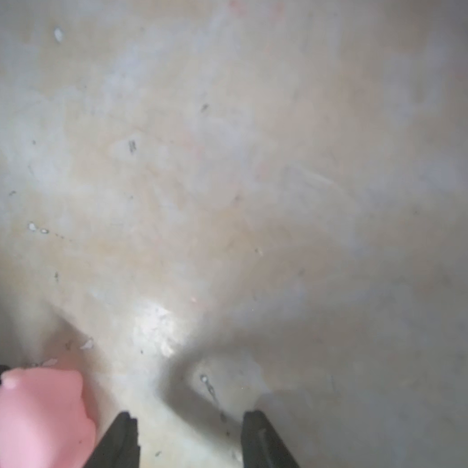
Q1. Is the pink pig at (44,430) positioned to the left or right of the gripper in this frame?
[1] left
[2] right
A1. [1] left

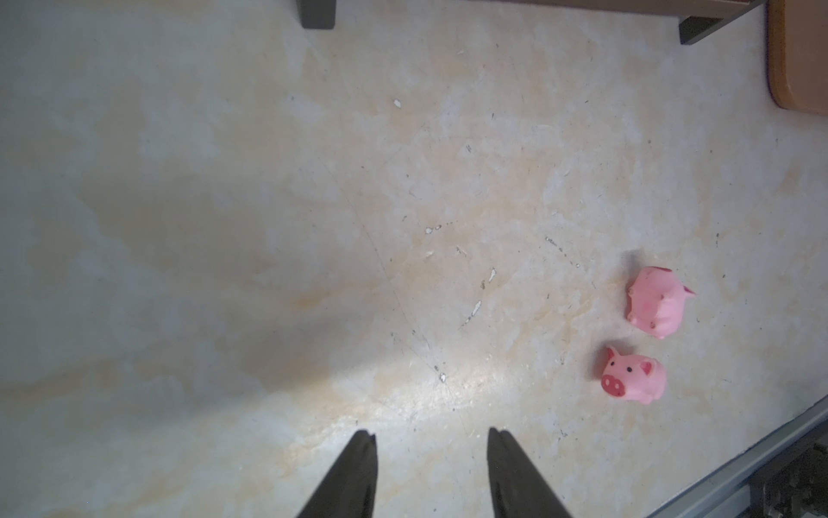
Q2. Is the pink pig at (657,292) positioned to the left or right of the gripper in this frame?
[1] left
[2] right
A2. [2] right

